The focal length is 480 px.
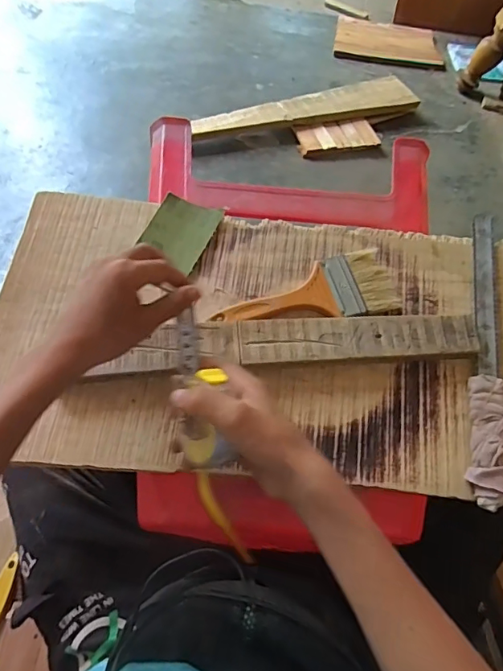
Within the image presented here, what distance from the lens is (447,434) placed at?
0.443 meters

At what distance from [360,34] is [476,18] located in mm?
378

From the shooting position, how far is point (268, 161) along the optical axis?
3.693 feet

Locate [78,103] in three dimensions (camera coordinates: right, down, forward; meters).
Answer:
(-0.425, -0.569, 1.186)

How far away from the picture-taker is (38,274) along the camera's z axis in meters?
0.478

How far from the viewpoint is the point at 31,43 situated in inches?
52.27

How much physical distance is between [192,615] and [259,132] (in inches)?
40.55

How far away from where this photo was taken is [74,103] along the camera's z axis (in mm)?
1184

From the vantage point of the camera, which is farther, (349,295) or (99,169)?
(99,169)

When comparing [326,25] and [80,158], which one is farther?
[326,25]

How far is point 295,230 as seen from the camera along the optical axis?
51.6 centimetres

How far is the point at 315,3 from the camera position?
2055 millimetres

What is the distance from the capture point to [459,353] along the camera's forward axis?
458 millimetres

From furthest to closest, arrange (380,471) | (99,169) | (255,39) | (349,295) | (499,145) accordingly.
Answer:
(255,39)
(499,145)
(99,169)
(349,295)
(380,471)

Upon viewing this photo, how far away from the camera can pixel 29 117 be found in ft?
3.674

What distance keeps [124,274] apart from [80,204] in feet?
0.684

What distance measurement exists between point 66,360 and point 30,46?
1360 mm

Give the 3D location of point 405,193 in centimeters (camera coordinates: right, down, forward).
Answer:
(18.4, -17.0, 57.8)

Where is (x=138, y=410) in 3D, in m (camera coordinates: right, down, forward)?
(-0.101, 0.067, 0.434)

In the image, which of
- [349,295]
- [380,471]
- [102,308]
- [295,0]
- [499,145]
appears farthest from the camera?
[295,0]

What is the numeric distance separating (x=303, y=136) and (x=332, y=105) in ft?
0.337

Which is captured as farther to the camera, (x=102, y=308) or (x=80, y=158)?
(x=80, y=158)

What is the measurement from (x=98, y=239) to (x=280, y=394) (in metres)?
0.246
